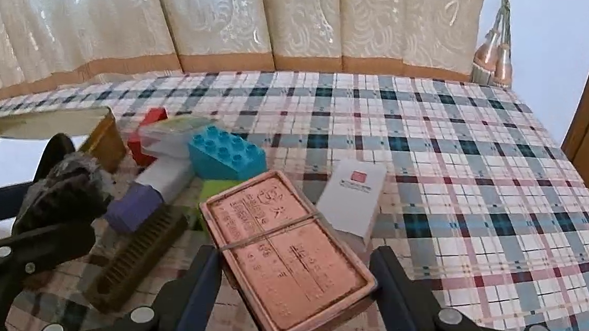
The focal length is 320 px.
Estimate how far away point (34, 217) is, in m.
0.117
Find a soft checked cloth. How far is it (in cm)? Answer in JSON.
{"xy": [475, 175], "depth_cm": 28.3}
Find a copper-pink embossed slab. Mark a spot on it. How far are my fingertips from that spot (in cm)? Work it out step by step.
Where the fingertips would meet: pixel (296, 257), depth: about 12.9 cm
Copper-pink embossed slab: pixel (291, 253), depth: about 11.4 cm
Forward = object depth - fingertip depth = 11.4 - 12.9 = -1.5 cm
Right of the fingertips: about -0.2 cm
Down from the fingertips: about -0.6 cm
Distance = sqrt(forward^2 + right^2 + down^2) = sqrt((-1.5)^2 + (-0.2)^2 + (-0.6)^2) = 1.6 cm
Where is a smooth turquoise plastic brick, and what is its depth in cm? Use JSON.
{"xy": [228, 154], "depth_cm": 24.9}
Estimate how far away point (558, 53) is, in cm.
41.4
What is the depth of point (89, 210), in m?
0.124
